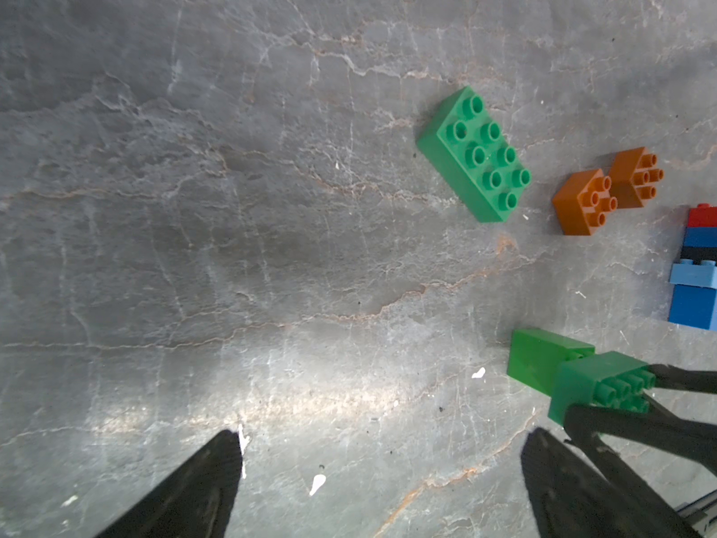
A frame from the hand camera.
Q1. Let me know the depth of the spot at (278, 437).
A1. about 14.7 cm

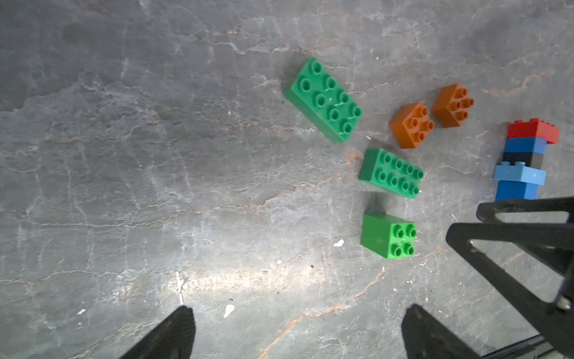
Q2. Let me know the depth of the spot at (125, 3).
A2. about 14.9 cm

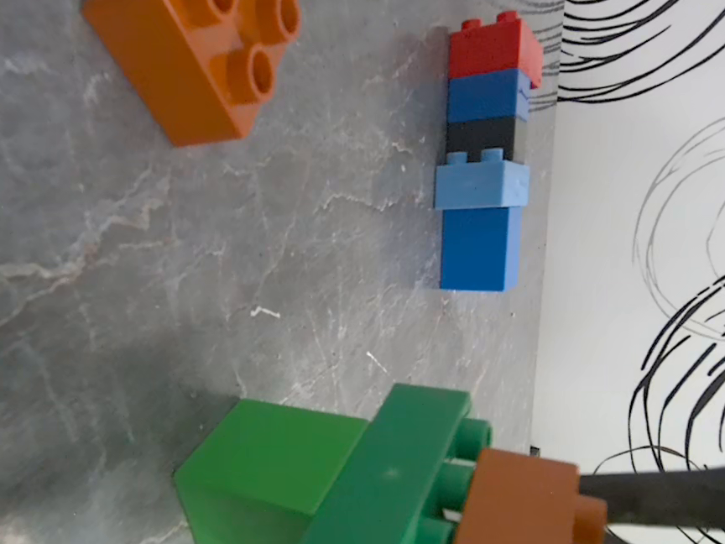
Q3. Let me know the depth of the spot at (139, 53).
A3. about 10.6 cm

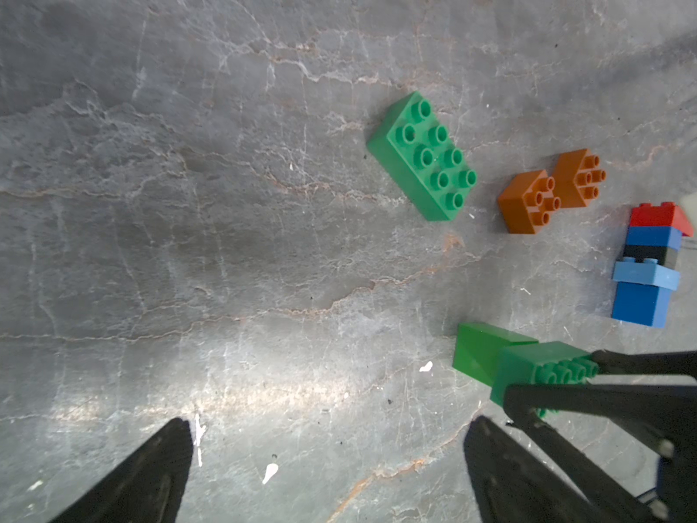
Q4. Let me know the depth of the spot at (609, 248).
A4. about 32.7 cm

